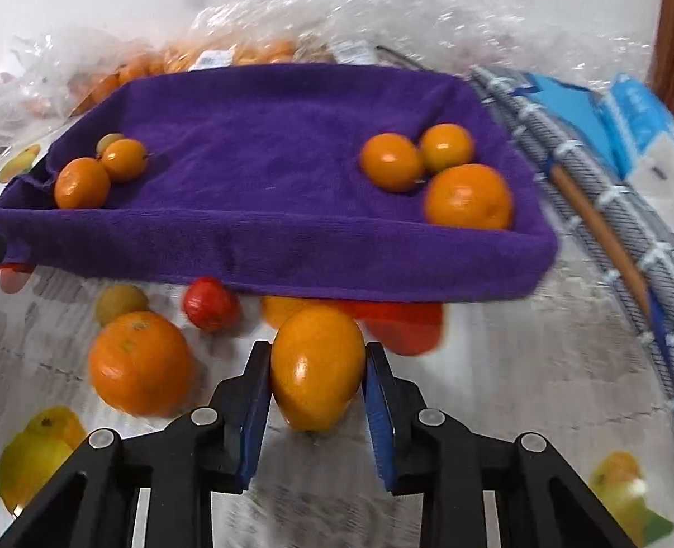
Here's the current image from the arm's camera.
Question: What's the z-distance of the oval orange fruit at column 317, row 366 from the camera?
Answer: approx. 9.9 centimeters

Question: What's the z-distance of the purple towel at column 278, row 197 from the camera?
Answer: approx. 18.8 centimeters

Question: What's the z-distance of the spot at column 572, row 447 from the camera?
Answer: approx. 10.5 centimeters

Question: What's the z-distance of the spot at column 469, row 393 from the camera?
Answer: approx. 12.5 centimeters

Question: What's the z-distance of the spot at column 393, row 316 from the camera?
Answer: approx. 14.8 centimeters

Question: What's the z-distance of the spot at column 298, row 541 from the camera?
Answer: approx. 8.9 centimeters

